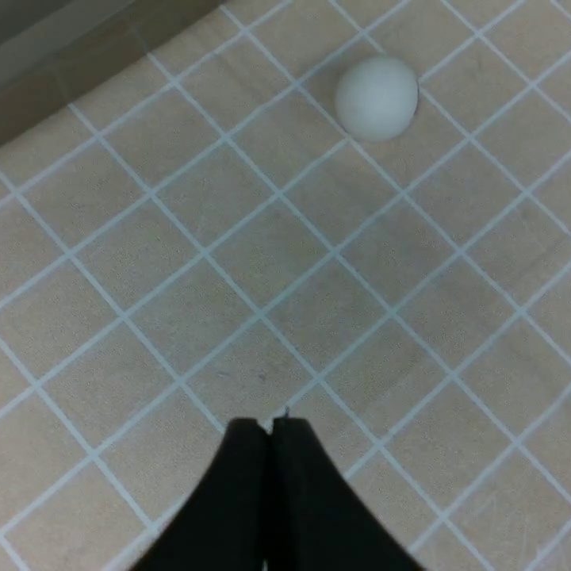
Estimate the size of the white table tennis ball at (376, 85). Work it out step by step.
Real size: about 3.9 cm
Edge pixels: (376, 55), (376, 141)
Size in pixels = 141 - 55 = 86 px
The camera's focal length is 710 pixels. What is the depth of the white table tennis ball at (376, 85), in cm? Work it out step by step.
Distance = focal length * real size / size in pixels = 710 * 3.9 / 86 = 32.2 cm
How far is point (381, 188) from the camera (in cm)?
35.4
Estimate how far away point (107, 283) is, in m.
0.328
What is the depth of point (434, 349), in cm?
33.1
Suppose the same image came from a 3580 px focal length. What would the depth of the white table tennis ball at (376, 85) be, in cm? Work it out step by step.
Distance = focal length * real size / size in pixels = 3580 * 3.9 / 86 = 162.3 cm
